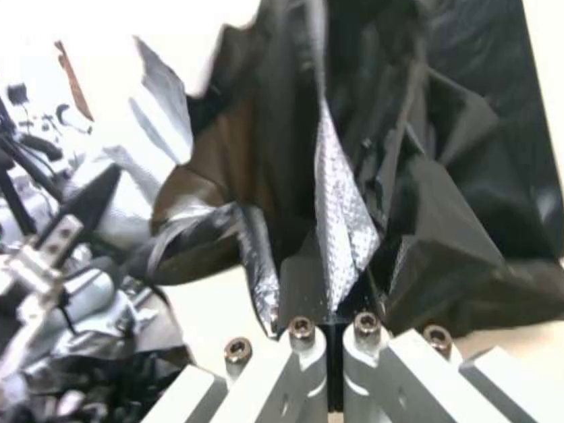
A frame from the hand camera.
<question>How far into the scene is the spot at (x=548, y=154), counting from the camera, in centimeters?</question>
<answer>Approx. 34.3 centimeters</answer>
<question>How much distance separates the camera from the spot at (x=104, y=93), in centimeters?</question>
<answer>Approx. 65.7 centimeters</answer>
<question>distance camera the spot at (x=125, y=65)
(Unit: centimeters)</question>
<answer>Approx. 60.4 centimeters</answer>
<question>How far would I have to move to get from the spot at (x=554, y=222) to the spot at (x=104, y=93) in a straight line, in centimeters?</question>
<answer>Approx. 74.9 centimeters</answer>
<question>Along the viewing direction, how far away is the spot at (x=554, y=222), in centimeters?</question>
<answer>Approx. 36.0 centimeters</answer>
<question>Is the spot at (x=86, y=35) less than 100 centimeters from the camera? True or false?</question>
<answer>True</answer>
